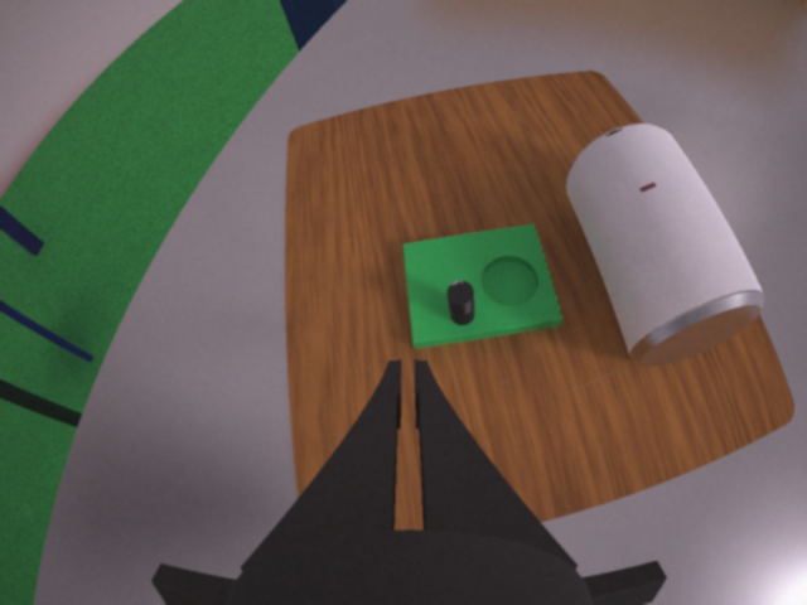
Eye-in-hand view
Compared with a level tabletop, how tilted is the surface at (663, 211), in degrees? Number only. 22
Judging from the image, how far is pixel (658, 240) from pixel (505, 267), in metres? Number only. 0.10
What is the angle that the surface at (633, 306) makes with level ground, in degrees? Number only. 75
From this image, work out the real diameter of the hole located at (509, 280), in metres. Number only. 0.03
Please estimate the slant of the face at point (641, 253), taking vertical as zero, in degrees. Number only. 39
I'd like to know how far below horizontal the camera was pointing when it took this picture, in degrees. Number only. 61
